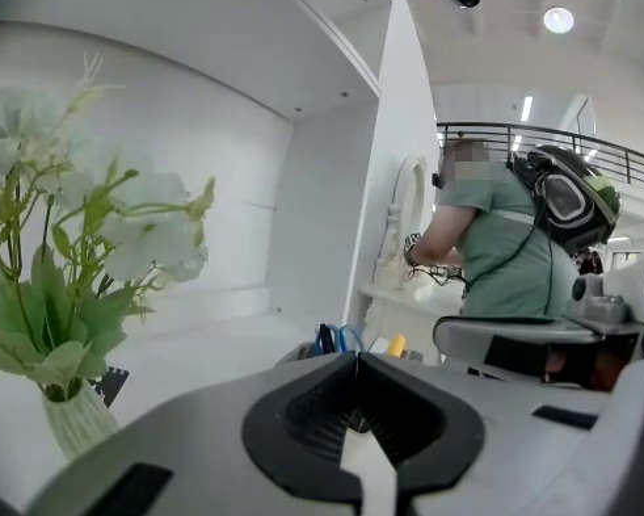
Query: what is distance of the spot at (182, 309) to the camera
A. 1.5 inches B. 14.2 inches C. 3.2 inches D. 6.7 inches
Result: B
Query: Let me know the depth of the spot at (353, 273).
A. 28.1 inches B. 13.7 inches C. 6.6 inches D. 3.2 inches
Result: B
Query: Give me the direct distance from the spot at (510, 103) to the spot at (445, 99).
A. 35.6 inches B. 21.8 inches C. 58.1 inches
Result: C
